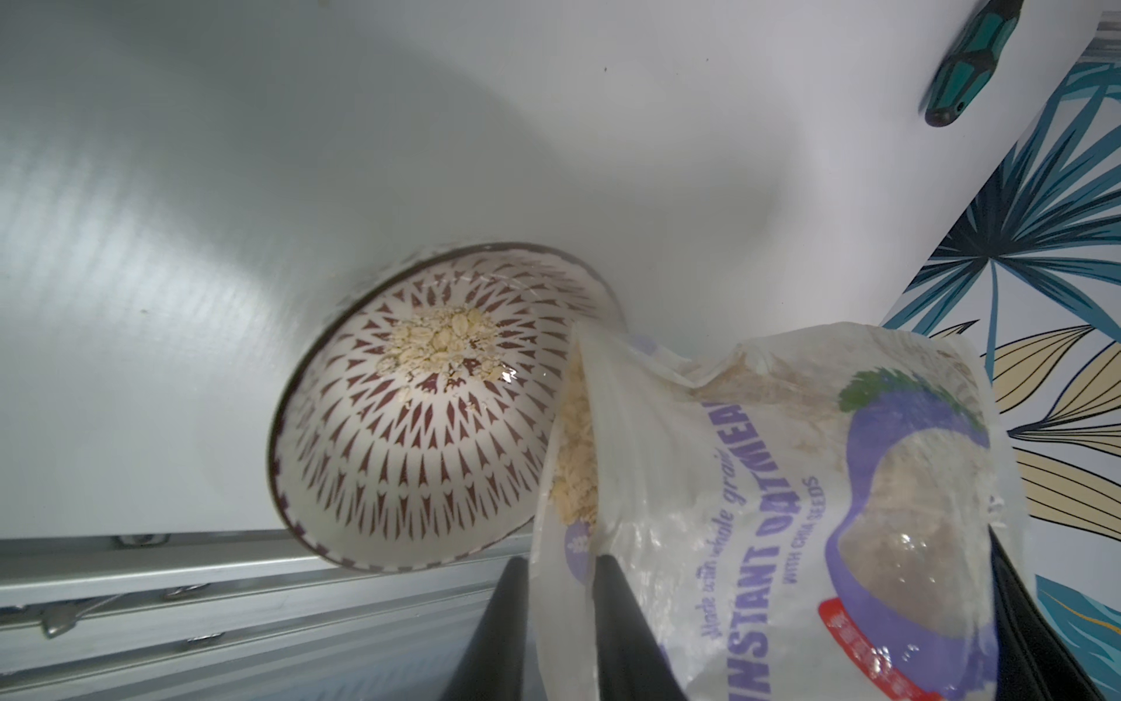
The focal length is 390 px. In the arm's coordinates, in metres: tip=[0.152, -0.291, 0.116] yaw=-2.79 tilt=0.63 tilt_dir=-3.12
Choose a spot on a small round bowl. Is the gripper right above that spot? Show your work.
Small round bowl: pixel (375, 485)
Going straight down, the gripper lands at: (430, 366)
Offset right in the picture: about -0.032 m
Offset up in the picture: about -0.022 m
Picture right, in the arm's axes = (cos(yaw), sin(yaw)) = (cos(-2.79), sin(-2.79)) = (-0.939, -0.344)
Picture up, in the arm's axes = (-sin(yaw), cos(yaw)) = (0.344, -0.939)
Move = offset right * picture right + offset up * picture up = -0.032 * (-0.939, -0.344) + (-0.022) * (0.344, -0.939) = (0.022, 0.032) m
Goal = tip + move = (0.152, -0.291) + (0.022, 0.032) = (0.174, -0.259) m
Length of the move = sqrt(0.022^2 + 0.032^2) = 0.039 m
Lined up (within 0.02 m)? 0.039 >= 0.02, so no
